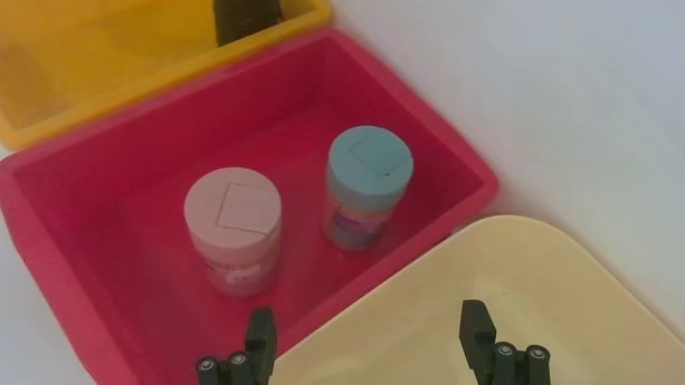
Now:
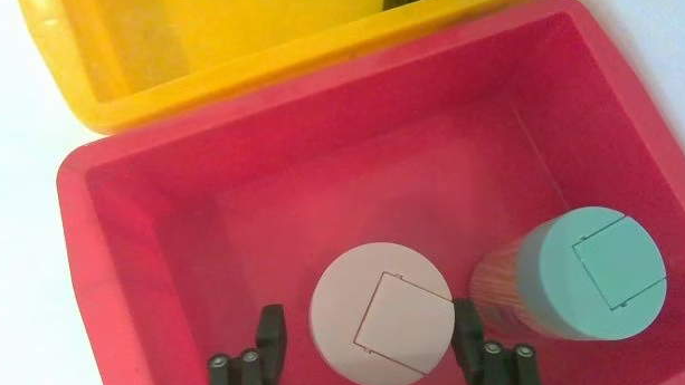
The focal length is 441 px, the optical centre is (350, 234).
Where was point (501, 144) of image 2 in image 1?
[324, 133]
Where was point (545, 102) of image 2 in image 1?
[341, 95]
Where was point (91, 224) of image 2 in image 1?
[20, 202]
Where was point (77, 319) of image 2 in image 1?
[12, 316]
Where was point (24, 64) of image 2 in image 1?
out of view
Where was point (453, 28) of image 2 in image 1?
[258, 54]
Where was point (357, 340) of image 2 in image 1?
[220, 224]
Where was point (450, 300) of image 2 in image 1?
[278, 192]
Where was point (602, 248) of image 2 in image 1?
[369, 147]
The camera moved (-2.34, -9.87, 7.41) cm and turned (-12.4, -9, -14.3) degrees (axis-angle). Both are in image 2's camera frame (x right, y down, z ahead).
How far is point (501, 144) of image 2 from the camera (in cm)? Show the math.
Match in image 1: (324, 133)
Lens distortion: small
Without the rotation = (324, 133) rotated by (12.4, 9, 14.3) degrees = (434, 30)
Disparity in y = 30 - 144 = -114 px
Pixels from centre = 30 - 234 = -204 px
Depth = (focal length * move down - pixels from centre * move ahead) / disparity = (441 * (-9.87) - (-204) * 7.41) / (-114) = (-4352.67 - (-1511.64)) / (-114) = -2841.03 / (-114) = 24.9 cm
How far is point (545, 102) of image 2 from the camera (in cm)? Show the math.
Match in image 1: (341, 95)
Lens distortion: small
Without the rotation = (341, 95) rotated by (12.4, 9, 14.3) degrees = (465, -10)
Disparity in y = -10 - 102 = -112 px
Pixels from centre = -10 - 234 = -244 px
Depth = (focal length * move down - pixels from centre * move ahead) / disparity = (441 * (-9.87) - (-244) * 7.41) / (-112) = (-4352.67 - (-1808.04)) / (-112) = -2544.63 / (-112) = 22.7 cm
